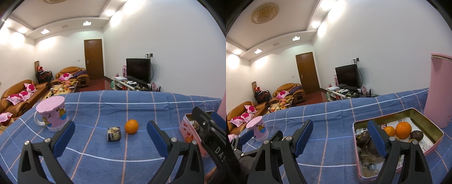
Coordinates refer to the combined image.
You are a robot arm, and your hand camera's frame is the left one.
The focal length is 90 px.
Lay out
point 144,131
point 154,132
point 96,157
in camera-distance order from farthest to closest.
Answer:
point 144,131 > point 96,157 > point 154,132

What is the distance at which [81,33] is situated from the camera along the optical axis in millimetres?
3275

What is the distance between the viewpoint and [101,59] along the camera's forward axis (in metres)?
4.131

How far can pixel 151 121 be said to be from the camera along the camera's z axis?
10.1cm

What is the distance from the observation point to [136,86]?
60.50 inches

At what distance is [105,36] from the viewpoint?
3.453 m

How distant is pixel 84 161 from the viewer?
0.137 metres

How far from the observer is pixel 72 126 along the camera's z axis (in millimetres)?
95

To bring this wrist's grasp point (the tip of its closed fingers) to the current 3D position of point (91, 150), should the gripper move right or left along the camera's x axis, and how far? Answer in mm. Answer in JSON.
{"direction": "left", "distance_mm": 43}

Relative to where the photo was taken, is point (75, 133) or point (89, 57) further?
point (89, 57)

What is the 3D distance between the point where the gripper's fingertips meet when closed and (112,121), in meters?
0.129

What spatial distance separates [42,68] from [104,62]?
3.236 m

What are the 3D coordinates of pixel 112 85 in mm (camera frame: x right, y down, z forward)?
(64, -363, 2690)

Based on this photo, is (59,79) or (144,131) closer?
(144,131)

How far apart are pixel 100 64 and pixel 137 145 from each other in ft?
14.637

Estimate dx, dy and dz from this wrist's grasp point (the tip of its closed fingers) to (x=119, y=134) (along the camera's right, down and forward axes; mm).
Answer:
(21, 50, 52)

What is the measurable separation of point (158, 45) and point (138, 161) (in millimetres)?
1641

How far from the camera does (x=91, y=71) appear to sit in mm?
4151

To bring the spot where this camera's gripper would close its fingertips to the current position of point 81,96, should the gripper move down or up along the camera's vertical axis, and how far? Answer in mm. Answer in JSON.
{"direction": "up", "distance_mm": 37}

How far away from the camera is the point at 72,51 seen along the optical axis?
344.4cm

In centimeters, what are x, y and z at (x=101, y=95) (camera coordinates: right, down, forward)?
(-3.0, -0.5, 30.8)

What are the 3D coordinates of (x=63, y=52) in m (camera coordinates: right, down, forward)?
(-2.237, -2.123, 3.284)

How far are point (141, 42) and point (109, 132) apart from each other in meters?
1.960

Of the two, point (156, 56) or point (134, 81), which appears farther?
point (134, 81)

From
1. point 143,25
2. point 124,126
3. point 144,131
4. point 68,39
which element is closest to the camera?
point 144,131

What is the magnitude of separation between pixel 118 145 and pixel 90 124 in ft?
0.362

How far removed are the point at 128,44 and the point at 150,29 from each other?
90.1 cm
